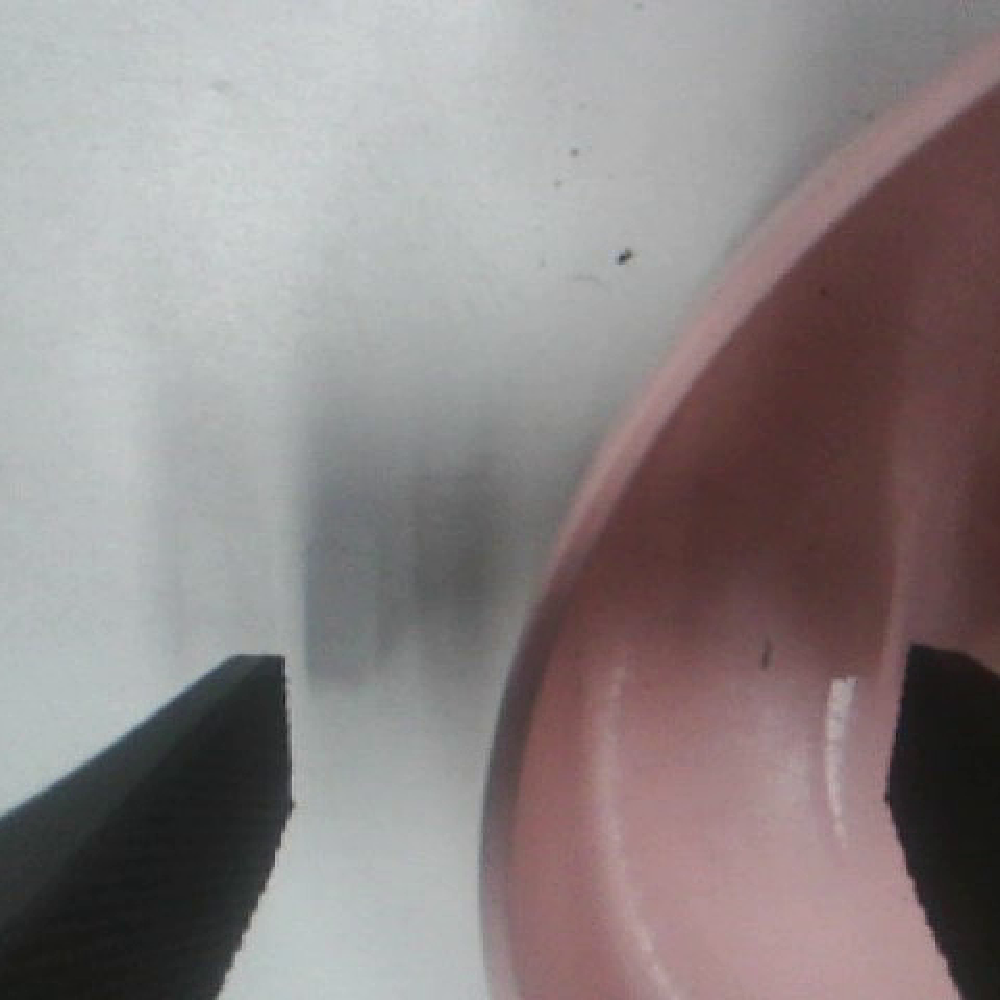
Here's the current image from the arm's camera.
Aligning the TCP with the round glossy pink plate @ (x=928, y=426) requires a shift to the right.
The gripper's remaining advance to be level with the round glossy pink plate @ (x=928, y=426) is 0.6 in.
